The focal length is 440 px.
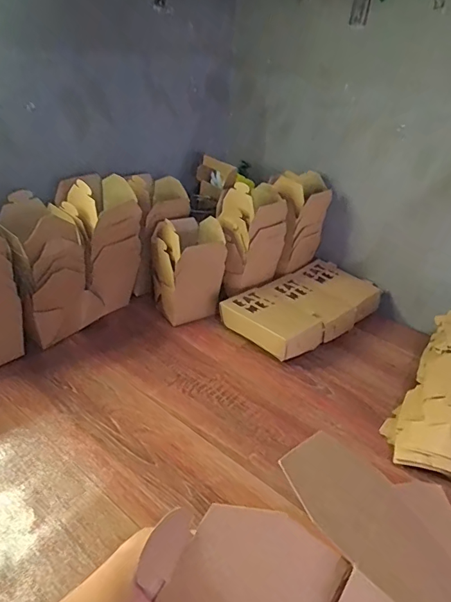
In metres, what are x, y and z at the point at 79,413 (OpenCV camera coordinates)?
(-0.184, 0.142, 0.556)

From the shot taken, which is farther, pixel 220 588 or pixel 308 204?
pixel 308 204

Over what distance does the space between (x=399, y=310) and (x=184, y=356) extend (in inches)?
16.68

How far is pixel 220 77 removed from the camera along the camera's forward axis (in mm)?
906

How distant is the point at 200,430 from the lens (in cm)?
55.9

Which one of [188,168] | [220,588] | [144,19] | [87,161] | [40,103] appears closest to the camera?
[220,588]

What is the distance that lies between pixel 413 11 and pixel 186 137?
1.594 ft

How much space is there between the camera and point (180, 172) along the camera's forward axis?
1000mm

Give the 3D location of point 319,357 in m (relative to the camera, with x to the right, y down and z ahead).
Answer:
(0.152, 0.092, 0.712)

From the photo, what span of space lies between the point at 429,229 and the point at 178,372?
49.0 cm

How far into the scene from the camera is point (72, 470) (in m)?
0.491

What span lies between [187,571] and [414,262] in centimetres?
72.8

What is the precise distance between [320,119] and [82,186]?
0.466 meters

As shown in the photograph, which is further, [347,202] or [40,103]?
[347,202]

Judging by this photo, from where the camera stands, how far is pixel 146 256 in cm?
75.0

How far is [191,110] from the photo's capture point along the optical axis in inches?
36.90

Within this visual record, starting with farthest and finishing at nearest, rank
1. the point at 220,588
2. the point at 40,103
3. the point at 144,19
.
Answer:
the point at 144,19 → the point at 40,103 → the point at 220,588

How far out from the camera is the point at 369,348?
753 mm

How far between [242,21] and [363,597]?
94.2 centimetres

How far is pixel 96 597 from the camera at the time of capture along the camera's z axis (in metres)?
0.178

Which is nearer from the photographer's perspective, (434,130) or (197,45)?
(434,130)

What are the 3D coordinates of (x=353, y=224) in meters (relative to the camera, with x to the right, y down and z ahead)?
(0.244, -0.145, 0.839)

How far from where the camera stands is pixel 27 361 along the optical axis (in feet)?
2.087
